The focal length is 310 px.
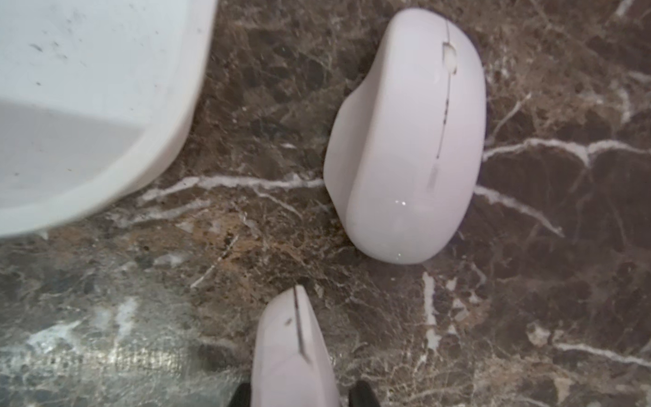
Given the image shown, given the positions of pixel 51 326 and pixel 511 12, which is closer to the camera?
pixel 51 326

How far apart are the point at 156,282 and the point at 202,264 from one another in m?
0.021

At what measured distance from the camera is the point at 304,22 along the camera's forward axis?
153 mm

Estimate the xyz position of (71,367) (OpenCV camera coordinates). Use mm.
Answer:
(-109, 65, 119)

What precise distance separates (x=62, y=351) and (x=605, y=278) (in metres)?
0.295

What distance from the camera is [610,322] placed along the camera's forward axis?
20.5cm

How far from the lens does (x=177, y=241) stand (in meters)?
0.134

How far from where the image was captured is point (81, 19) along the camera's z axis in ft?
0.405

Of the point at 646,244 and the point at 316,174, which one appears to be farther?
the point at 646,244

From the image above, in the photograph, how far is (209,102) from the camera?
0.139m

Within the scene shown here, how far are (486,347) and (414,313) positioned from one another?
0.049 meters

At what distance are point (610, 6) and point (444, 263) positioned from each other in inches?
6.94

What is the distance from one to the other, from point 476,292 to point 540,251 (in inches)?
1.84

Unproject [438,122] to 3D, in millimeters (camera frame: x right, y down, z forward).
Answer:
(46, -31, 136)

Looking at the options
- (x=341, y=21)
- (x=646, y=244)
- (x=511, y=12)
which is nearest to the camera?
(x=341, y=21)

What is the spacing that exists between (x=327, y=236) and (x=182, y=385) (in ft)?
0.305

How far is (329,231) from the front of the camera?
0.505ft

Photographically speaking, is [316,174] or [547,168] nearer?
[316,174]

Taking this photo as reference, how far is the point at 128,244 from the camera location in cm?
12.8

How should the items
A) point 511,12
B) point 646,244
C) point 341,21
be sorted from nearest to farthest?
point 341,21 < point 511,12 < point 646,244

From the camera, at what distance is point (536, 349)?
189 mm

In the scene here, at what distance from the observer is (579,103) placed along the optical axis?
0.200m

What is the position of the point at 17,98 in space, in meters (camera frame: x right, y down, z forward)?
(-0.124, -0.039, 0.116)
